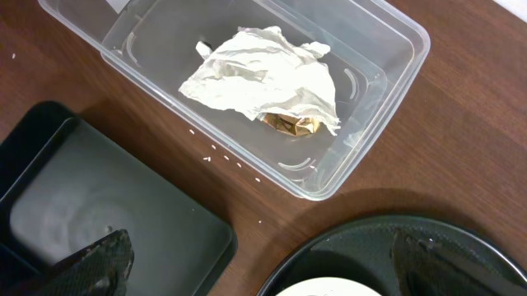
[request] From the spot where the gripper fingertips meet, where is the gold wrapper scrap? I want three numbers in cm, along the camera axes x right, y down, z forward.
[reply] (3.5, -5.8, 20.4)
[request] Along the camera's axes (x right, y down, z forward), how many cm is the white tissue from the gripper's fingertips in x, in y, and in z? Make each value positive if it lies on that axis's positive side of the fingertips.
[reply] (-0.4, -11.2, 19.7)
